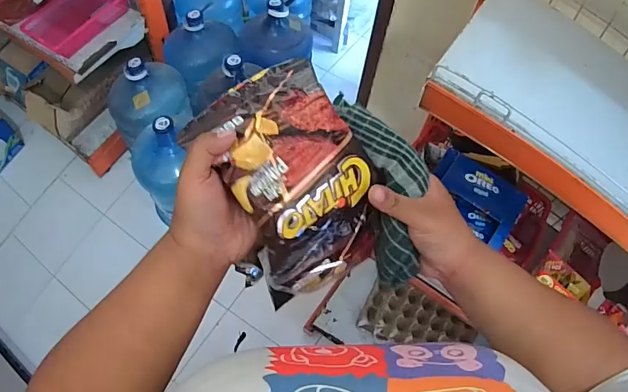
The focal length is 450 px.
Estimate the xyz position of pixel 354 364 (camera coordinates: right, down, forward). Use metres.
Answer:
(0.027, 0.112, 0.284)

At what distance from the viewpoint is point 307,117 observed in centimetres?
34.9

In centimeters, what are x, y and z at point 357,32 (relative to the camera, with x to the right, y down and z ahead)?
(21.2, -78.2, 203.0)

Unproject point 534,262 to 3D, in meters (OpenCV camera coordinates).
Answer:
(0.453, 0.127, 0.832)

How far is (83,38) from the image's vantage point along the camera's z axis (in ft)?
4.31

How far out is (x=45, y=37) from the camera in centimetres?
124.9

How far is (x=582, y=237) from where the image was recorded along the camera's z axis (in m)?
0.91

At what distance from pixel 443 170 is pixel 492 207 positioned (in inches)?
4.63

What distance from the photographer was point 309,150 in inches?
13.68

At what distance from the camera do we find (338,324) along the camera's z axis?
1318 millimetres

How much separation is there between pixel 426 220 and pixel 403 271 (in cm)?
5.7

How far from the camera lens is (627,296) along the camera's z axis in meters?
0.71

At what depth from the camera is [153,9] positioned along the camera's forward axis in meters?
1.38

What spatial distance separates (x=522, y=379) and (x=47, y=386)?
36.3 cm

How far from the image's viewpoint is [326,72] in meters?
2.09
